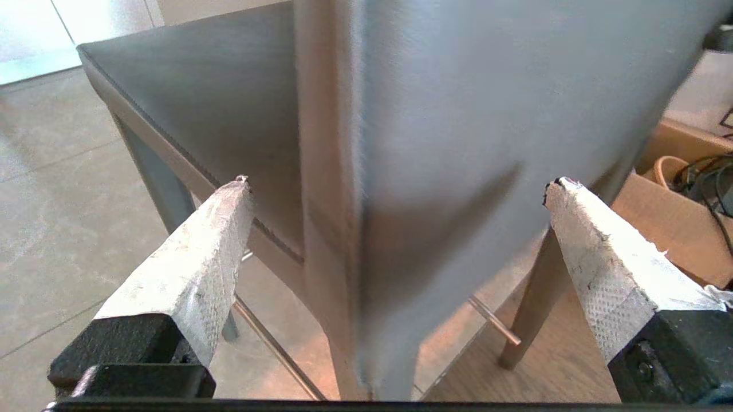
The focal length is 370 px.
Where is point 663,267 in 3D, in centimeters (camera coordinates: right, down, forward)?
(7.2, 1.5, 9.1)

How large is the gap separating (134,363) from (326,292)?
0.333 feet

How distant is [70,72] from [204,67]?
1.673 meters

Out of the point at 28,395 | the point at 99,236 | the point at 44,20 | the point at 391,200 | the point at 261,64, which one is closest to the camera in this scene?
the point at 391,200

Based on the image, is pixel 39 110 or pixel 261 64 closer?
pixel 261 64

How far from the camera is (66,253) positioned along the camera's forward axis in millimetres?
955

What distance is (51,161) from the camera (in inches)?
49.07

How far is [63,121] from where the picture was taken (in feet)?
4.705

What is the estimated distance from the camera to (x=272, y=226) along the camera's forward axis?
0.707ft

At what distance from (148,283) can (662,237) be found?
96.5 cm

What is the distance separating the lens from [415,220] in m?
0.143

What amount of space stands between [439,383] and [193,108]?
669 mm

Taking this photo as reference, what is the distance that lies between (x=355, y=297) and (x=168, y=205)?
1.400 feet

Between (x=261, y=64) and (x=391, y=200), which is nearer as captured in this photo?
(x=391, y=200)

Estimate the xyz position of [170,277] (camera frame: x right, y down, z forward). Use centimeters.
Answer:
(-5.0, 1.7, 9.2)

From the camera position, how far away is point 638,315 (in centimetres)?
8.5

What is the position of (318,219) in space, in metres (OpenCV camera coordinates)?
(-0.020, 0.004, 0.142)

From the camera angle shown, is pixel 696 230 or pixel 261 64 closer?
pixel 261 64

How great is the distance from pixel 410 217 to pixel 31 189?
146.1cm

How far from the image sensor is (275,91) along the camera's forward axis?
1.125 ft

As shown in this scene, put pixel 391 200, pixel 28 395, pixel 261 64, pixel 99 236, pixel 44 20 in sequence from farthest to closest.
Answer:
pixel 44 20 → pixel 99 236 → pixel 28 395 → pixel 261 64 → pixel 391 200

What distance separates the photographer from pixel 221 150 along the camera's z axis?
10.86 inches

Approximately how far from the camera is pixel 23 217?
1048mm
